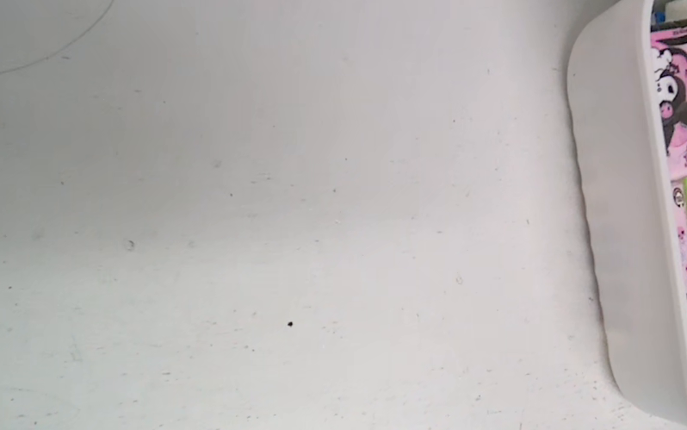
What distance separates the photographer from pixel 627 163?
0.928ft

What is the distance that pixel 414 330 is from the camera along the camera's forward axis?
0.28 metres

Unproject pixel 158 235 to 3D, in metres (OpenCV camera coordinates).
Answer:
(-0.071, 0.009, 0.239)

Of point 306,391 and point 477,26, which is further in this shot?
point 477,26

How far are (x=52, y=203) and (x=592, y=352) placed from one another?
11.04 inches

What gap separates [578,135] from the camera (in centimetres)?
32.0

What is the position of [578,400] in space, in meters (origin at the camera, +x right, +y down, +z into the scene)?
(0.137, 0.101, 0.313)

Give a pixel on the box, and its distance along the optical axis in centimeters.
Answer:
(609, 202), 30.1 centimeters

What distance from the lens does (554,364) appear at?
1.014ft

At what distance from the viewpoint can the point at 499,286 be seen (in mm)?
300

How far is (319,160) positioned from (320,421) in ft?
0.36

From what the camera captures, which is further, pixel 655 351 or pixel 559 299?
pixel 559 299

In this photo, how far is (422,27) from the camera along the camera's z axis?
11.74 inches

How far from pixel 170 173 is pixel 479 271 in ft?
0.51

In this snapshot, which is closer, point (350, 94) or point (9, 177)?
point (9, 177)

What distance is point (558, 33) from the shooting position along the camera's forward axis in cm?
33.5

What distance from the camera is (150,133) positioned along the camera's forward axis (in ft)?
0.80

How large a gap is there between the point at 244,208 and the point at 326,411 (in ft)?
0.30
